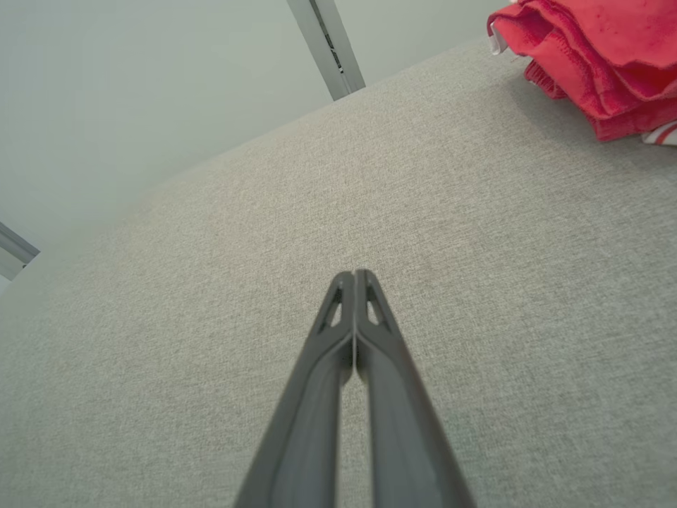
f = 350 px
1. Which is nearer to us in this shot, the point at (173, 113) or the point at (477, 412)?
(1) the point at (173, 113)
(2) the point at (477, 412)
(2) the point at (477, 412)
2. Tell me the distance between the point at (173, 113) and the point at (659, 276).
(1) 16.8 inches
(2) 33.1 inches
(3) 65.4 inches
(2) 33.1 inches
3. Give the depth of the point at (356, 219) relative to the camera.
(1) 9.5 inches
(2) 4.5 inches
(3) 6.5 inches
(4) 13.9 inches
(1) 9.5 inches
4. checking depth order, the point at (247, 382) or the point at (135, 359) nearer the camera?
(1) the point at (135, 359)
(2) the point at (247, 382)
(2) the point at (247, 382)
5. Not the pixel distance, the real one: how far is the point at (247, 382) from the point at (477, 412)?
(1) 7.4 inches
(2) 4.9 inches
(2) 4.9 inches
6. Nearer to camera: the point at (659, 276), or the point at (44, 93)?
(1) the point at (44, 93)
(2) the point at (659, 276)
(2) the point at (659, 276)
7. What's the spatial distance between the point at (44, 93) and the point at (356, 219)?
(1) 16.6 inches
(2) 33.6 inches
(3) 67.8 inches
(2) 33.6 inches
